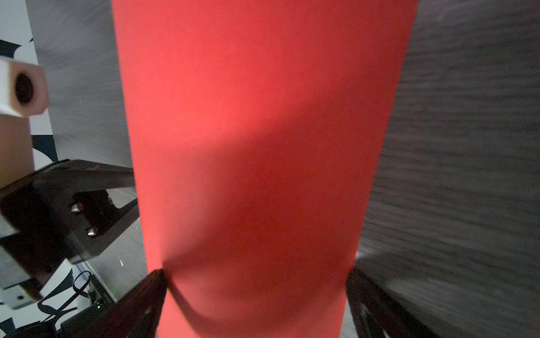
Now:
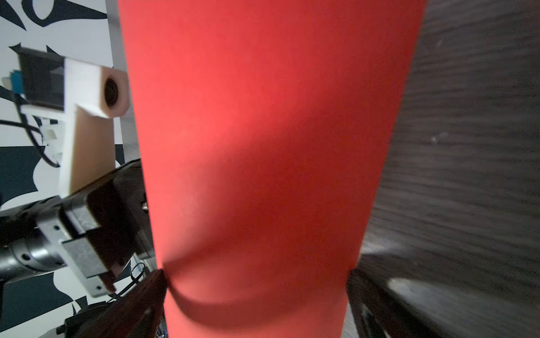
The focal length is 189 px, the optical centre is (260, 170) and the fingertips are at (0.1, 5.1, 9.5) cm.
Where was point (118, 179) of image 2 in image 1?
[38, 182]
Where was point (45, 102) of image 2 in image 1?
out of view
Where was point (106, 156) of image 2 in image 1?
[21, 158]
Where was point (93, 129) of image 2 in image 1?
[4, 129]
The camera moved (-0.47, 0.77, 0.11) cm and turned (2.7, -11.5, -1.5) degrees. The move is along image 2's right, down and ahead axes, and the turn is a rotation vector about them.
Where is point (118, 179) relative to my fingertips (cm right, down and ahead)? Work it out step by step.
Match in image 1: (38, 182)
Lens distortion: small
With the camera's turn undone = (38, 182) rotated by (-2.7, 11.5, 1.5) degrees = (111, 184)
Parallax in x = 111 - 118 = -7 px, too small to triangulate
Depth by eye ≈ 13.1 cm
Right of the camera = (x - centre x) × depth / focal length = (118 - 260) × 13.1 / 189 = -9.8 cm
Down from the camera = (y - centre y) × depth / focal length = (179 - 170) × 13.1 / 189 = 0.6 cm
From the fingertips = (right, down, depth) - fingertips = (-9.8, 0.6, 13.1) - (0.1, 5.1, 9.5) = (-9.9, -4.5, 3.6) cm
Is that point where the fingertips would close? no
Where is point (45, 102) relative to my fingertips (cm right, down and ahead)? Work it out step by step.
Match in image 1: out of view, so can't triangulate
Depth by eye ≈ 11.1 cm
Right of the camera ≈ -12.6 cm
Down from the camera ≈ -3.8 cm
From the fingertips = (right, down, depth) - fingertips = (-12.6, -3.8, 11.1) - (0.1, 5.1, 9.5) = (-12.7, -8.9, 1.6) cm
Is that point where the fingertips would close? no
